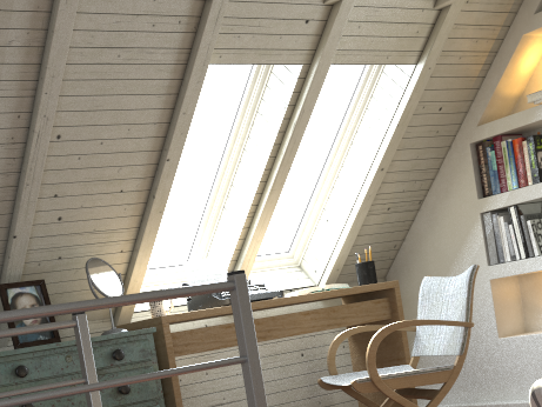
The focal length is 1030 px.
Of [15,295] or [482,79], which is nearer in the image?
[15,295]

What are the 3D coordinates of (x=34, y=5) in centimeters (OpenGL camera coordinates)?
(-77, 64, -350)

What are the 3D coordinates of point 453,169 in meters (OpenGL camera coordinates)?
(0.88, 0.15, -5.26)

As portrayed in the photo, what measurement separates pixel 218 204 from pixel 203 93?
22.1 inches

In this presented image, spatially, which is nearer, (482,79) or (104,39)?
(104,39)

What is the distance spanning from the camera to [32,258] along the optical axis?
4116mm

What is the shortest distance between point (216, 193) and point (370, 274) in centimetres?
82

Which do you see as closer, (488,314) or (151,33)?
(151,33)

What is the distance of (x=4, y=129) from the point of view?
3.70 m

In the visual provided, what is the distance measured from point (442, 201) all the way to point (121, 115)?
6.48ft

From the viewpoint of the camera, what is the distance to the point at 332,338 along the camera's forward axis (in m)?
5.34

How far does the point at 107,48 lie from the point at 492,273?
2.27 metres

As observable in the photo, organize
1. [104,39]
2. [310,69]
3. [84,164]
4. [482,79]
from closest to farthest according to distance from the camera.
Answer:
[104,39] → [84,164] → [310,69] → [482,79]

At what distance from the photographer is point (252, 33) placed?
13.5ft

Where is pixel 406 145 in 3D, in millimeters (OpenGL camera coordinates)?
(626, 258, -5057)

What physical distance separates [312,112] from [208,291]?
7.48 ft

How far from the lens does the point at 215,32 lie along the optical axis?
395 cm

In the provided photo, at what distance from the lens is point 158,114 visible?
407cm

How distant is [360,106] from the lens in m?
4.99

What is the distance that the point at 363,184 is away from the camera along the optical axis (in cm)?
504

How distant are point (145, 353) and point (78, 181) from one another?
71 centimetres

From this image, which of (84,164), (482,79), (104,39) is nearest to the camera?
(104,39)

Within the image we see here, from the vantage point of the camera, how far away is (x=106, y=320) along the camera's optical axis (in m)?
4.57
